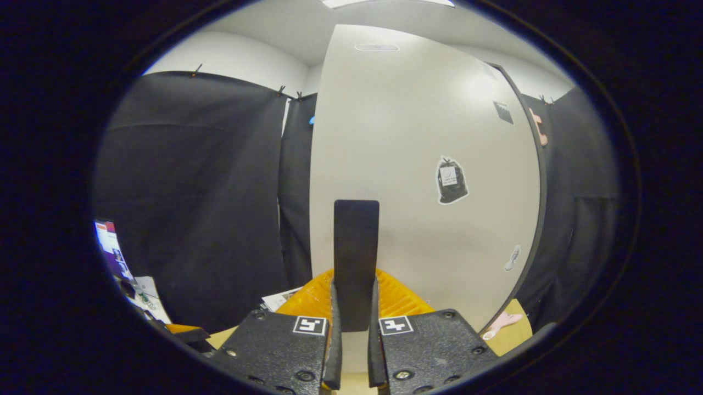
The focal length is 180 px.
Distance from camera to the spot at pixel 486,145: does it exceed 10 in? nope
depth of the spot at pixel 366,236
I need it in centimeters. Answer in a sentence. The depth of the spot at pixel 366,236 is 11.6 cm.
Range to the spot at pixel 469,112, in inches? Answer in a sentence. In this image, the depth of the spot at pixel 469,112 is roughly 5.0 in.
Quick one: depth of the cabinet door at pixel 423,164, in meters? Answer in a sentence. The z-distance from the camera to the cabinet door at pixel 423,164 is 0.137 m.
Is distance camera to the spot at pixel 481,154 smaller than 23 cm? yep
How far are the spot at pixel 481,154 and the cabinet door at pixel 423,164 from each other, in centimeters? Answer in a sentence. Measured point to point, the spot at pixel 481,154 and the cabinet door at pixel 423,164 are 6.6 cm apart.
